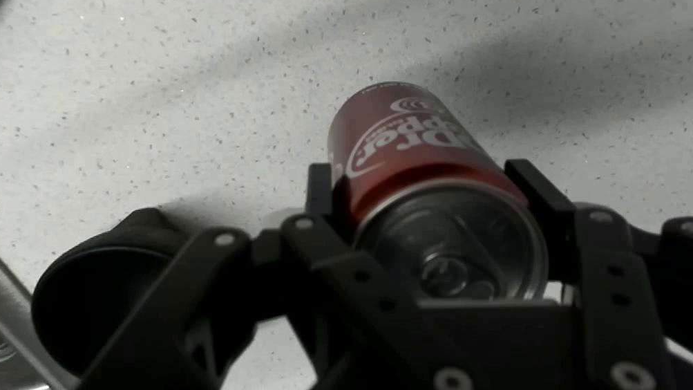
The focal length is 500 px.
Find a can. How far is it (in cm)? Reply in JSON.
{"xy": [410, 134], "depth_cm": 15.0}
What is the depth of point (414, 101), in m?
0.178
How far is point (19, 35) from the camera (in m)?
0.290
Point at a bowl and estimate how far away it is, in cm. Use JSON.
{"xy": [94, 301], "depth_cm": 30.9}
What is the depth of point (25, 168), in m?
0.327
